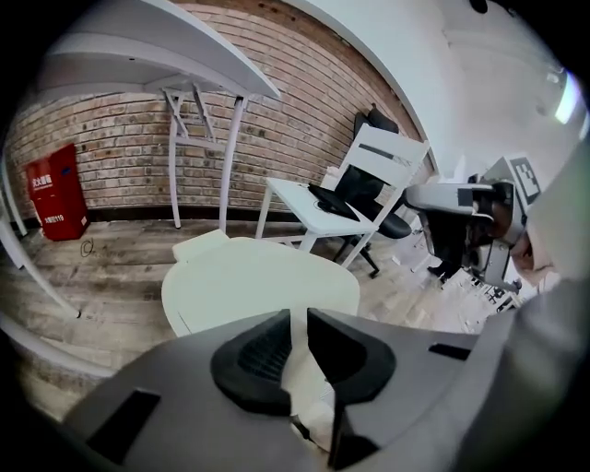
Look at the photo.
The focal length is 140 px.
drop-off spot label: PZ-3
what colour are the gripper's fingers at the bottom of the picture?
the gripper's fingers are black.
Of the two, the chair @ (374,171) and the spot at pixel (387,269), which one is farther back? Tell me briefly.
The spot at pixel (387,269), I'd say.
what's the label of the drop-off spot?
the drop-off spot is labelled PZ-3.
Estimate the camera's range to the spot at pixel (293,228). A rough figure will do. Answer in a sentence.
Its depth is about 114 cm.
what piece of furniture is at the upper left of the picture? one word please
table
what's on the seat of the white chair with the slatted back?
there's a black item lying on the seat.
